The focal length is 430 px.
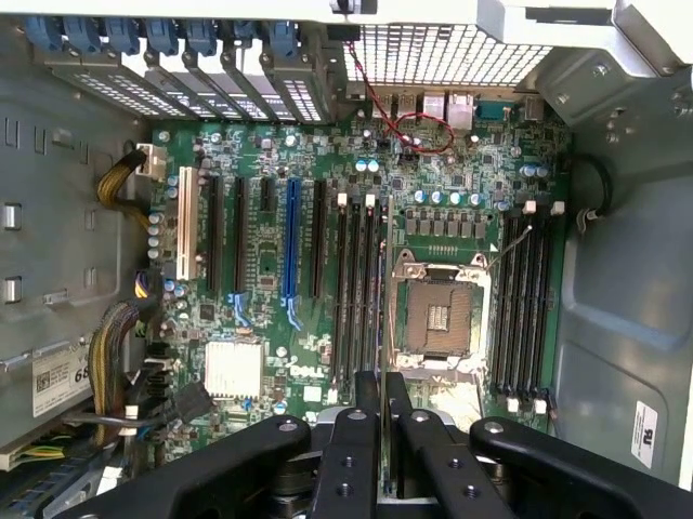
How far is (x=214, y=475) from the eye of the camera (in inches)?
3.27

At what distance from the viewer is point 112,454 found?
11.93 inches

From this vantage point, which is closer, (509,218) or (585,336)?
(585,336)

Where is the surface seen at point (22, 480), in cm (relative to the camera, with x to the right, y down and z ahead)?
(-21.0, 14.1, 27.4)

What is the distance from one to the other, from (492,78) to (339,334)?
0.682ft

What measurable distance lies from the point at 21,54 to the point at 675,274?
1.113 feet

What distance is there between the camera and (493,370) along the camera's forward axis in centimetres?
32.7

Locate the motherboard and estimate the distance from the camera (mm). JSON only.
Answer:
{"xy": [272, 323], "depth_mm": 339}

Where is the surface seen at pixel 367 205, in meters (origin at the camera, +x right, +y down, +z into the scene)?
(0.016, -0.043, 0.312)

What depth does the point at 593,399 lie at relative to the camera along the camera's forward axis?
0.884 feet

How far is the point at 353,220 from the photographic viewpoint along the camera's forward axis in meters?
0.325

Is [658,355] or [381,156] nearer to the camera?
[658,355]

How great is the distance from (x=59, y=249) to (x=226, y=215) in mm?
117

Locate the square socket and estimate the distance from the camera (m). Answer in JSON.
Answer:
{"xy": [437, 319], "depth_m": 0.328}

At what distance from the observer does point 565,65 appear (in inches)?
8.81

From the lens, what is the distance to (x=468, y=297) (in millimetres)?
326

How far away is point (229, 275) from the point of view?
0.336 m

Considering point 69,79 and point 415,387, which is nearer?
point 69,79

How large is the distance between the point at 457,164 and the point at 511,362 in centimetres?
15.7
